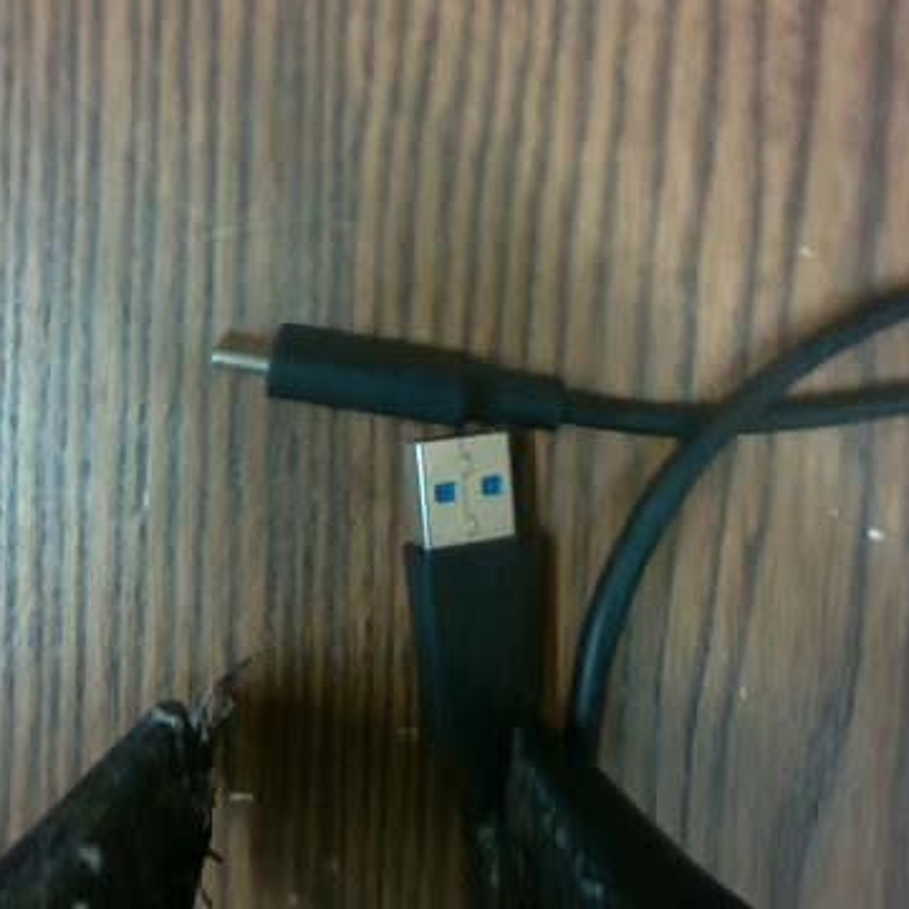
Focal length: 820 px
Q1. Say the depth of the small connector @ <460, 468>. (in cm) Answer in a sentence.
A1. Seen from the camera, the small connector @ <460, 468> lies at a depth of 9.8 cm.

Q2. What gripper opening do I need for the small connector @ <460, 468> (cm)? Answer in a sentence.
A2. For the small connector @ <460, 468>, the width is 1.2 cm.

